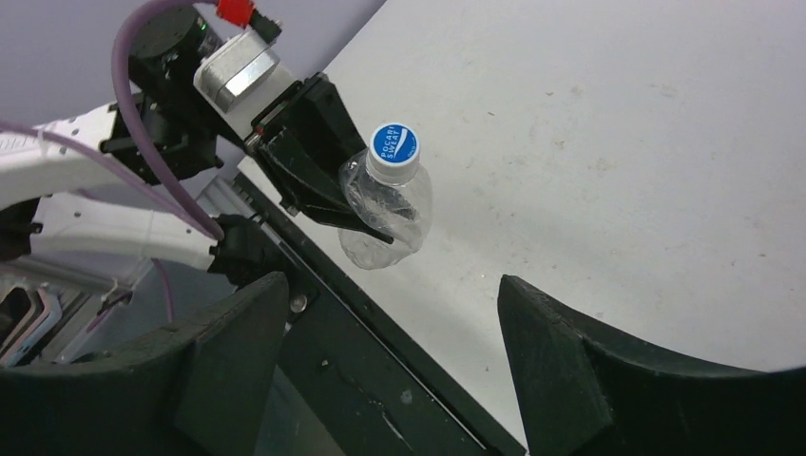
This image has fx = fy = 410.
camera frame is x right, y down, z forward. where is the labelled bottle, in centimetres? (-0.9, -2.8, 24.1)
